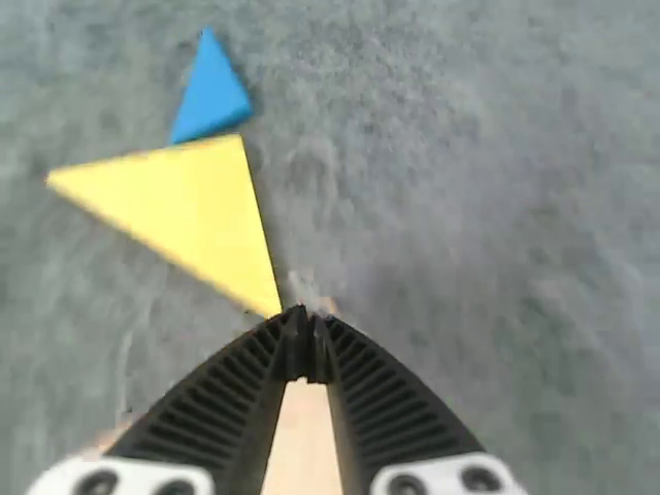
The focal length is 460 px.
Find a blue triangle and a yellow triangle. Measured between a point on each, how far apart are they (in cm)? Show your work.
Blue triangle: at (211, 87), depth ~ 18.7 cm
Yellow triangle: at (191, 221), depth ~ 18.6 cm
Difference across the image ~ 5.5 cm
Depth difference = 18.7 - 18.6 = 0.1 cm
Total distance = sqrt(difference across the image**2 + depth difference**2) = sqrt(5.5**2 + 0.1**2) = 5.5 cm
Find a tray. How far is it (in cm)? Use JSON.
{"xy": [301, 438], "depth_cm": 18.0}
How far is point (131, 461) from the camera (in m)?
0.08
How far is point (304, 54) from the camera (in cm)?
20.0
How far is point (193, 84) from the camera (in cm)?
18.7
